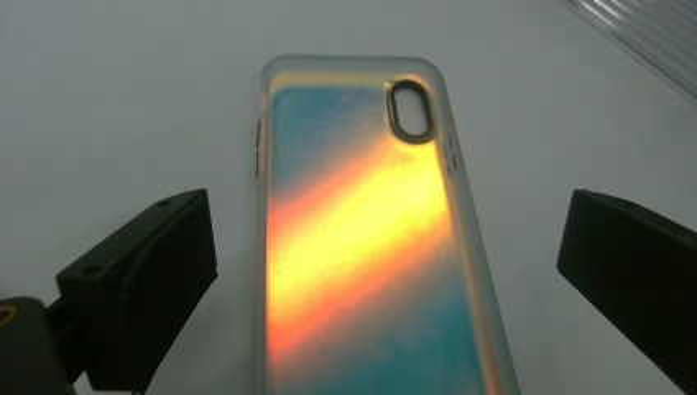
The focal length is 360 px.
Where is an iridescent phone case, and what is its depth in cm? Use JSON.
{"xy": [380, 320], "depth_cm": 11.1}
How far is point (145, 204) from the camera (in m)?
0.118
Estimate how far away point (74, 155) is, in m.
0.123
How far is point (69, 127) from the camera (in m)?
0.128
